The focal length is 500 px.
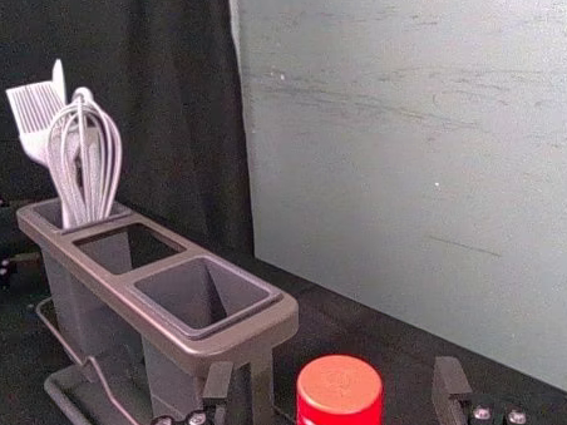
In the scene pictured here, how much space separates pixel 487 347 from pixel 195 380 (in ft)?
2.23

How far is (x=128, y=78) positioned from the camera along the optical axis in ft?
2.97

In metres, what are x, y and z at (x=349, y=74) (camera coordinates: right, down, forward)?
(0.108, -0.227, 0.799)

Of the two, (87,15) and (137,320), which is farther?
(87,15)

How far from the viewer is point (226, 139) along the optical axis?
0.98m

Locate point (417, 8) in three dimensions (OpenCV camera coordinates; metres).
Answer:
(0.190, -0.292, 0.684)

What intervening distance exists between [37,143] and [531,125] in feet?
1.88

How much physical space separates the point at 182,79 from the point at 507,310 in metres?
0.70

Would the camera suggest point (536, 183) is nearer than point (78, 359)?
No

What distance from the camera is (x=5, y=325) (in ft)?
1.65

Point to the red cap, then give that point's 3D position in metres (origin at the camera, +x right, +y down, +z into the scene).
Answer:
(340, 409), at (0.018, 0.063, 0.159)

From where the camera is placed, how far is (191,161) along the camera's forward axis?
1009 millimetres

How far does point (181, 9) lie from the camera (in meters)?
0.90

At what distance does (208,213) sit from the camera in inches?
41.10

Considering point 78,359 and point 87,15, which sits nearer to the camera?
point 78,359

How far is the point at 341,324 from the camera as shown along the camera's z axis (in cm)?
48.9

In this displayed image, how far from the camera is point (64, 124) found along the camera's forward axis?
1.049 feet

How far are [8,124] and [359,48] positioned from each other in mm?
589
